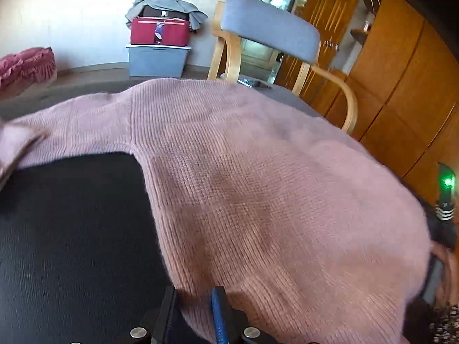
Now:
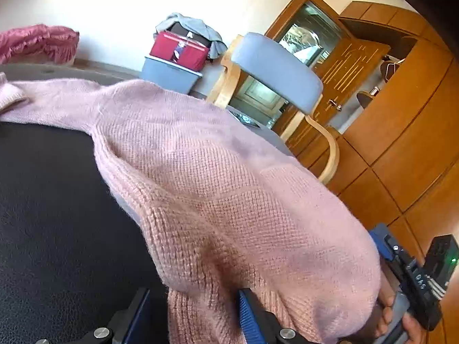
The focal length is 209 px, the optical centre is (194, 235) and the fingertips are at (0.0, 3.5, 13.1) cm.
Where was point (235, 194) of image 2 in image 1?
[300, 186]
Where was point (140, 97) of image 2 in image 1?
[161, 96]
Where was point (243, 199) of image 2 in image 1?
[309, 190]
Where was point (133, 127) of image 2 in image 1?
[173, 133]
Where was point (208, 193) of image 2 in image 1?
[272, 190]
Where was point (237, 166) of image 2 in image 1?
[294, 157]
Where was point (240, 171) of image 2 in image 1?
[300, 163]
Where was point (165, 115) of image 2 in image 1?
[197, 110]
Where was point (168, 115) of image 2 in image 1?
[199, 109]
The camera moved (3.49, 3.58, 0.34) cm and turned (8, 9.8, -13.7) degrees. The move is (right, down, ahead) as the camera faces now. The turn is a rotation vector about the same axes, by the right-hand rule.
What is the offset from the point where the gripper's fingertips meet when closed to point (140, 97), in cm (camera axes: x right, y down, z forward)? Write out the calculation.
Match in image 1: (161, 96)
Lens distortion: too large to triangulate
Estimated depth ≈ 23.1 cm
Right of the camera ≈ -7.3 cm
Down from the camera ≈ -18.6 cm
From the fingertips = (right, down, depth) - fingertips = (-7.3, -18.6, 23.1) - (0.0, 3.5, 13.1) = (-7.3, -22.1, 10.0) cm
If I closed now, would that point be between the fingertips? no
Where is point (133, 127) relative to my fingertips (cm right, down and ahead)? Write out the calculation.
Match in image 1: (173, 133)
Lens distortion: too large to triangulate
Estimated depth ≈ 19.8 cm
Right of the camera ≈ -6.6 cm
Down from the camera ≈ -11.7 cm
From the fingertips = (right, down, depth) - fingertips = (-6.6, -11.7, 19.8) - (0.0, 3.5, 13.1) = (-6.6, -15.2, 6.7) cm
If I closed now, would that point be between the fingertips? no
